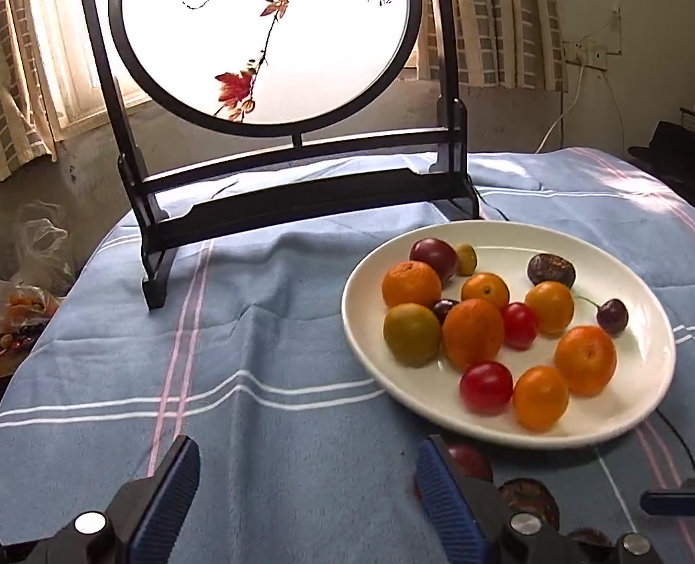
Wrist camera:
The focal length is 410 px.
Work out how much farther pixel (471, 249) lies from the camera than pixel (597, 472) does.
6.4 inches.
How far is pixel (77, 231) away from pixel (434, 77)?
43.0 inches.
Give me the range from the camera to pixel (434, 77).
35.5 inches.
